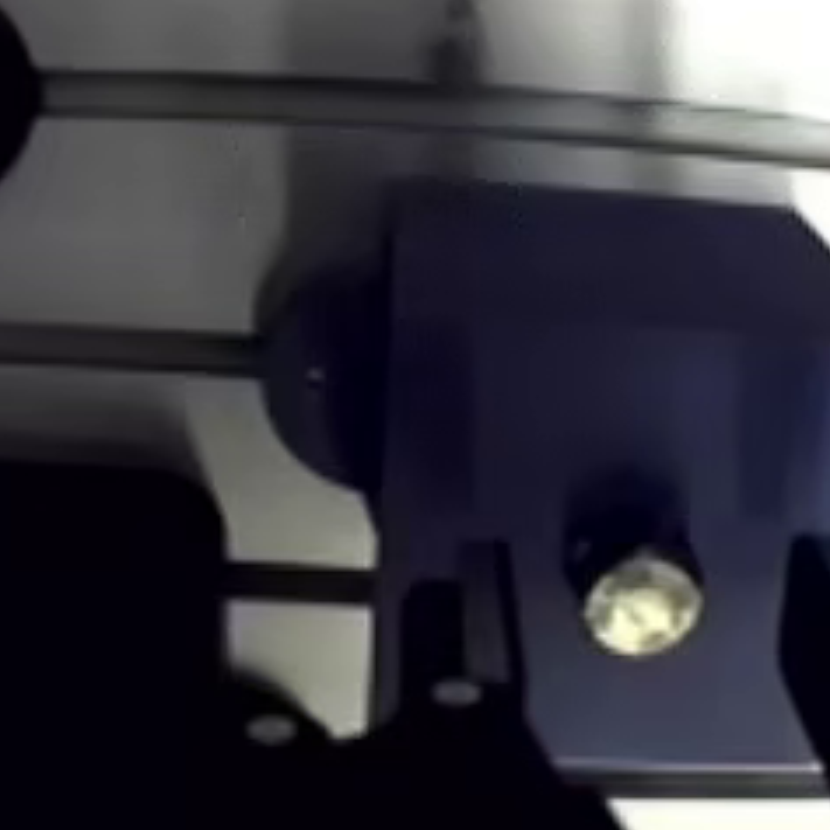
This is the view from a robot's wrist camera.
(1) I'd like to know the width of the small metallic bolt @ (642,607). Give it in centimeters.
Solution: Looks like 1.6 centimeters.
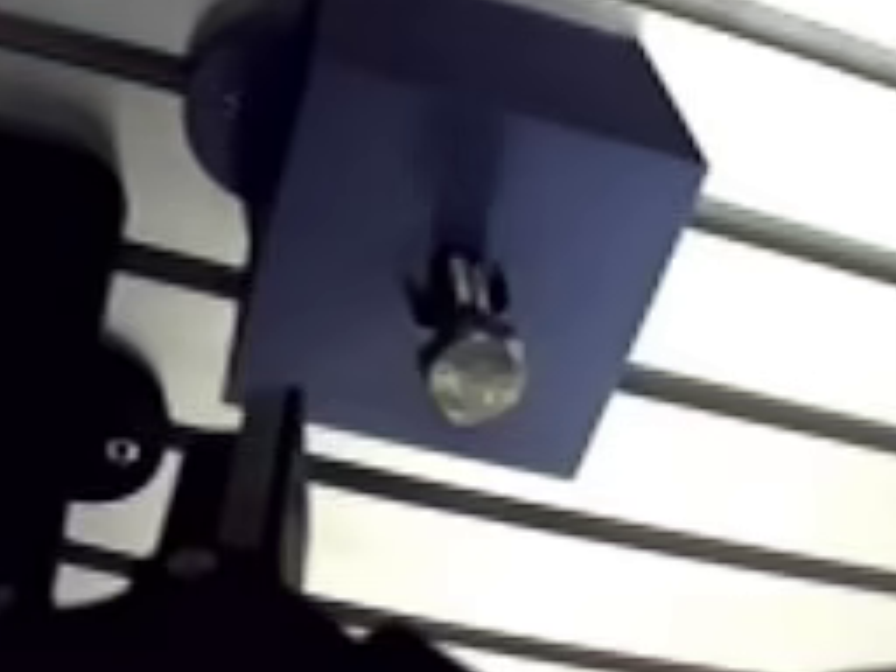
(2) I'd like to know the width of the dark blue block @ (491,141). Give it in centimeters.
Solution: Looks like 7.3 centimeters.
